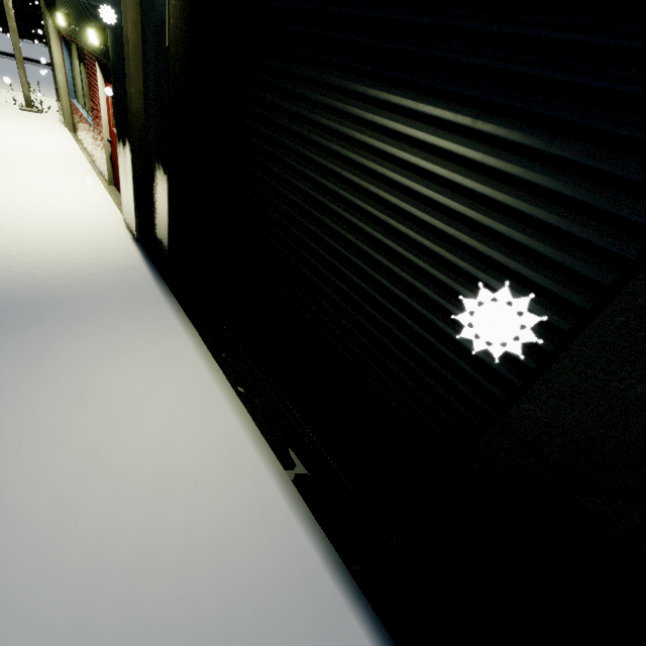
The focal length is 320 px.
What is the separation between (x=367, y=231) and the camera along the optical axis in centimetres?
248

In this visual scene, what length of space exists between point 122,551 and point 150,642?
2.00 ft

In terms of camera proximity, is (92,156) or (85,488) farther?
(92,156)

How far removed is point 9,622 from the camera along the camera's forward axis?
1978mm

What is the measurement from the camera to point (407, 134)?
2.08 meters

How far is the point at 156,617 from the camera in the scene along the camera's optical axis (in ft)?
7.09

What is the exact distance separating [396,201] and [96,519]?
3.27 meters

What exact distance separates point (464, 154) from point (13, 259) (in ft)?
19.3

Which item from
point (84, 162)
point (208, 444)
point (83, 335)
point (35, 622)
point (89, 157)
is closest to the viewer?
point (35, 622)

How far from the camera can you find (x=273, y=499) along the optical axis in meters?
2.96

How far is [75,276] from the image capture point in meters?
4.69

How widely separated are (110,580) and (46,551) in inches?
19.8

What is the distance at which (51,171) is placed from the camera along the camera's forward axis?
7324 mm

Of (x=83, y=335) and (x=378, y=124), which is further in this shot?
(x=83, y=335)

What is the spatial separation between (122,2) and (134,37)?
33 centimetres

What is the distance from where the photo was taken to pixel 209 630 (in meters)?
2.17

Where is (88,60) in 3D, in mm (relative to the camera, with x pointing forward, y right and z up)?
(6938, -5041, 5648)

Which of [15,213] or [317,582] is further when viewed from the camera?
[15,213]

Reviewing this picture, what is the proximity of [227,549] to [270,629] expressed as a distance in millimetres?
601

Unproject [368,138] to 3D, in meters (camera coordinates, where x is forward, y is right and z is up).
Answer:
(2.31, 0.33, 1.32)

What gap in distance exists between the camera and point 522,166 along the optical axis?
1.64 m

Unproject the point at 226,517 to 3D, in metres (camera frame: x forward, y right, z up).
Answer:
(2.74, -0.82, -1.65)

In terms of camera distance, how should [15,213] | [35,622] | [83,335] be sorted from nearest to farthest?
1. [35,622]
2. [83,335]
3. [15,213]
